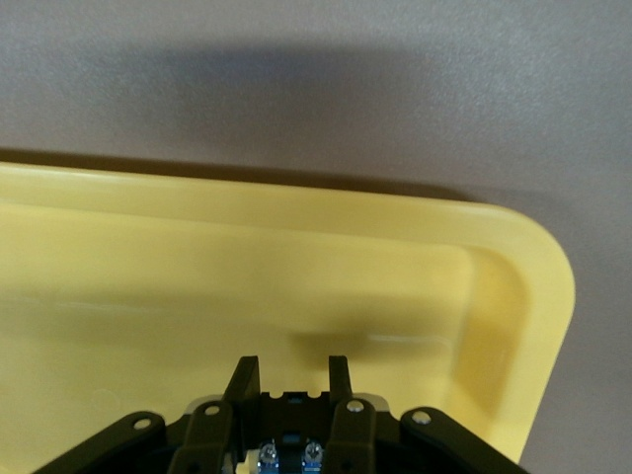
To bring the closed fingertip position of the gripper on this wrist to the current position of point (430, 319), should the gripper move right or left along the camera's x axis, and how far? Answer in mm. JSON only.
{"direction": "right", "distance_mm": 59}

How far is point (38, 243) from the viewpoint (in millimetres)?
173

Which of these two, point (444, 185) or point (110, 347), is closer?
point (444, 185)

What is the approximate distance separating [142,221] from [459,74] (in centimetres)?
13.7

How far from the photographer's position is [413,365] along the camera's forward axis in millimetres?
176

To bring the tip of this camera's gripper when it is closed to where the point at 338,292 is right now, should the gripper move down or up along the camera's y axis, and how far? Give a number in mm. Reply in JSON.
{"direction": "up", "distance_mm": 36}

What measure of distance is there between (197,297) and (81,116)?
0.288ft

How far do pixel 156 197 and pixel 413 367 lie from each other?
0.133 metres

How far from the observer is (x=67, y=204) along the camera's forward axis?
149mm

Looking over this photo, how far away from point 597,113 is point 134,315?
0.206 meters

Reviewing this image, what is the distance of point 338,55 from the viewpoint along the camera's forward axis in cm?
13.1

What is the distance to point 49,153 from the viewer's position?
157mm

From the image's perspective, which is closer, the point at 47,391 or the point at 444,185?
the point at 444,185

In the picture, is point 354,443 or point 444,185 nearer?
point 354,443

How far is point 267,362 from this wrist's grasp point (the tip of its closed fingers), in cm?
2.4

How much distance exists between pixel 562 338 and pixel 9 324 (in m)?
0.252

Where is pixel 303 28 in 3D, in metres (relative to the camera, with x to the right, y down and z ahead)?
(-0.005, -0.072, 0.129)

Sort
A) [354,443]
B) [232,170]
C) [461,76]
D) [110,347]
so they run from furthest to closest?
[110,347], [232,170], [461,76], [354,443]

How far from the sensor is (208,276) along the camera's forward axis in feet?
0.555

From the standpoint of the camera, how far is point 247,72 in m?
0.137

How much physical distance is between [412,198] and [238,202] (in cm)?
6.3

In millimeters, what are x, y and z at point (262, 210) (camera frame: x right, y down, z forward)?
(-21, -10, 142)

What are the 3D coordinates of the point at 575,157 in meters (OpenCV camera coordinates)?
(0.092, -0.029, 0.135)

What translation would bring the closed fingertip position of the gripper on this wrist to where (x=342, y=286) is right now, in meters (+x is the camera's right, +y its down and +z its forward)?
(0.021, -0.039, 0.001)

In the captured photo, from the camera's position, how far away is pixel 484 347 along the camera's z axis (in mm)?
158

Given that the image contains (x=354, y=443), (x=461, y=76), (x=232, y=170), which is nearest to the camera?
(x=354, y=443)

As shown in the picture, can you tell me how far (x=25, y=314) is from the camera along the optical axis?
0.615 ft
